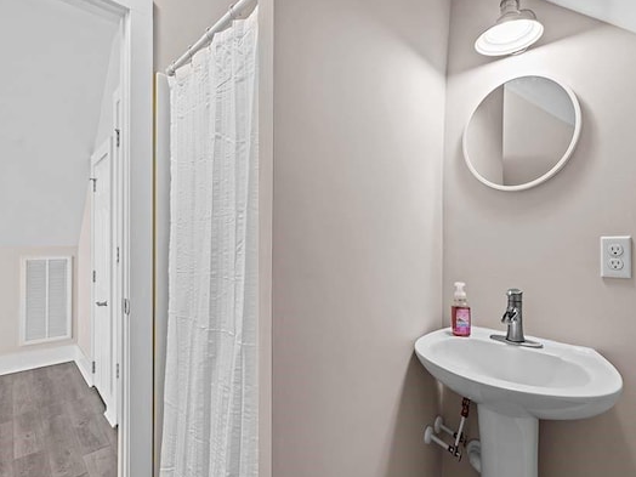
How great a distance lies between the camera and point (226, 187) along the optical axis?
1199 mm

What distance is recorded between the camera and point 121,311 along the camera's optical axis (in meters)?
1.47

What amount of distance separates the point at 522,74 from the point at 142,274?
1689 mm

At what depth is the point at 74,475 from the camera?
202cm

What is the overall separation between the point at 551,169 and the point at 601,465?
3.33 feet

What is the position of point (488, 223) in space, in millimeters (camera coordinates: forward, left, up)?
(1418, -688, 57)

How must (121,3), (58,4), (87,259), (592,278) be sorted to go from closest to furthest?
(592,278)
(121,3)
(58,4)
(87,259)

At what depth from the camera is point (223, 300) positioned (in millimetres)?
1181

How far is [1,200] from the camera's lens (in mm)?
3292

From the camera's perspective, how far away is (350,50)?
1065mm

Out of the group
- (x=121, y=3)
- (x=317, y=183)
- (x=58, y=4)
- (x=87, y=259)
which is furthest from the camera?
(x=87, y=259)

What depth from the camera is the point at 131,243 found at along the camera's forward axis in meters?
1.45

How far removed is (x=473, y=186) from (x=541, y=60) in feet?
1.62

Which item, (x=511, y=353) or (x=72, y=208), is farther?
(x=72, y=208)

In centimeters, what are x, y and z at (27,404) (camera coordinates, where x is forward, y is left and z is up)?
(285, 235, -135)

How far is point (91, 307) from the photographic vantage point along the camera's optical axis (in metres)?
3.29

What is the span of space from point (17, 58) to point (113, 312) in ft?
6.39

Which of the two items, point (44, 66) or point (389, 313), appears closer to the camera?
point (389, 313)

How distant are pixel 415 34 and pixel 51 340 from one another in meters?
4.50

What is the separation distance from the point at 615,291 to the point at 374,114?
0.97 metres

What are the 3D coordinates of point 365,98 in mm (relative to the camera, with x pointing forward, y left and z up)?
(1127, -152, 439)

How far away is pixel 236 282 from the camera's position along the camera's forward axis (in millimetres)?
1118

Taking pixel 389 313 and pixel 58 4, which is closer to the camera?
pixel 389 313
